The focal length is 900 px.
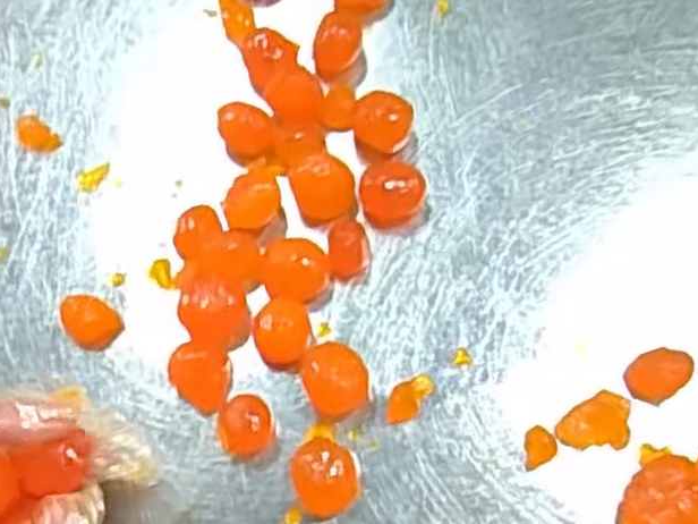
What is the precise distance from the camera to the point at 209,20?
19.25 inches

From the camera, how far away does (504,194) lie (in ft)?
1.463

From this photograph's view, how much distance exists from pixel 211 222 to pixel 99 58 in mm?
125

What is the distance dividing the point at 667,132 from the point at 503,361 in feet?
0.481

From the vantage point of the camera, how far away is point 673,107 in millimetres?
457

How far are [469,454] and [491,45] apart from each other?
8.39 inches

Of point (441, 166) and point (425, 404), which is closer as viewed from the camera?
point (425, 404)

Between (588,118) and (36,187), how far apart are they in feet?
0.926

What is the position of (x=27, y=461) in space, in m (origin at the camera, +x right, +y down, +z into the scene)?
(-0.124, 0.077, 0.346)

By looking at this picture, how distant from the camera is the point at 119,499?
1.307 feet

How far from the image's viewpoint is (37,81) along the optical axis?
478mm

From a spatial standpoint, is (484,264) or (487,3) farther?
(487,3)

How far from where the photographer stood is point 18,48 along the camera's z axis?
0.485 meters

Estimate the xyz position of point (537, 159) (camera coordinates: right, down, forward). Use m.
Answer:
(0.094, -0.051, 0.451)

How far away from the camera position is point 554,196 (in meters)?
0.445

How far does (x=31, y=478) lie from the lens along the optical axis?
34.7cm

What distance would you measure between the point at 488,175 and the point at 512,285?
58 millimetres

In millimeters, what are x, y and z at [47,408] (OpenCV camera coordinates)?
(-117, 57, 346)

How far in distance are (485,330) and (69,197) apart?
0.218 meters

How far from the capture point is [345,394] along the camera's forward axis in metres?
0.395

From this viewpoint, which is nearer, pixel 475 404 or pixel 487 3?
pixel 475 404
